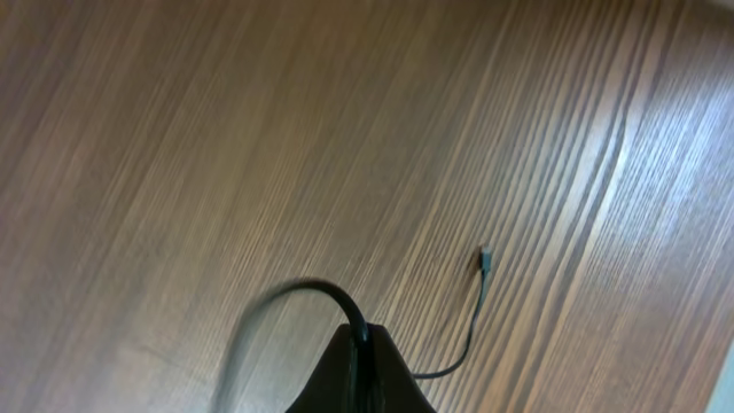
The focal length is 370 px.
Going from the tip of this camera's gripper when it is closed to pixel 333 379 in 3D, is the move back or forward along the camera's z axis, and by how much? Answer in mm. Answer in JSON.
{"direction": "back", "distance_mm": 30}

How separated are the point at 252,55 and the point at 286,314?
0.243 meters

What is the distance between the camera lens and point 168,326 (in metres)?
0.341

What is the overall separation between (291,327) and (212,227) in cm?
11.7

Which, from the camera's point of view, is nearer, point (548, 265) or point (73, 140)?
point (548, 265)

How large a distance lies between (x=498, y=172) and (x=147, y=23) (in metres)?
0.361

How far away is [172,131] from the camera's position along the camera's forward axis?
1.145 ft

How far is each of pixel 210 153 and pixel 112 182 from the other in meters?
0.099

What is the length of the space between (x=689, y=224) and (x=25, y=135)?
0.623m

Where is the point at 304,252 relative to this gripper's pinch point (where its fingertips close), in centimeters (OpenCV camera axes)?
(-5.3, 0.8, 24.4)

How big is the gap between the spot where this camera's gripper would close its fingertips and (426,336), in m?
0.257

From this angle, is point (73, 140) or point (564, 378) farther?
point (73, 140)

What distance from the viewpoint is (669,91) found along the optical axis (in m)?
0.332

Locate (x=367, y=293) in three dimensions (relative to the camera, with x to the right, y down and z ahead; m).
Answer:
(0.004, 0.078, 0.335)

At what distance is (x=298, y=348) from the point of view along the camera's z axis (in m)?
0.335

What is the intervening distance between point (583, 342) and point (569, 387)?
0.135 ft

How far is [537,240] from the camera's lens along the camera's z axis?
331 millimetres

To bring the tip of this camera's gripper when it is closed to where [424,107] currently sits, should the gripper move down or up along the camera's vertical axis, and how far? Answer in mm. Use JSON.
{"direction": "up", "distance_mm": 125}

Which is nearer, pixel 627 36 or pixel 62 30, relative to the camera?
pixel 627 36

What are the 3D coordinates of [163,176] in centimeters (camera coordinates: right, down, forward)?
(-18.8, -2.8, 34.7)

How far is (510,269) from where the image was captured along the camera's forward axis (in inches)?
13.03

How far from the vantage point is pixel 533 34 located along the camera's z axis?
33.9 centimetres

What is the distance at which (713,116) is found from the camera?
330 mm

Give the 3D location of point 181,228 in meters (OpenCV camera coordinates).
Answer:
(-0.169, 0.021, 0.344)

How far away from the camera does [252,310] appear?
338mm
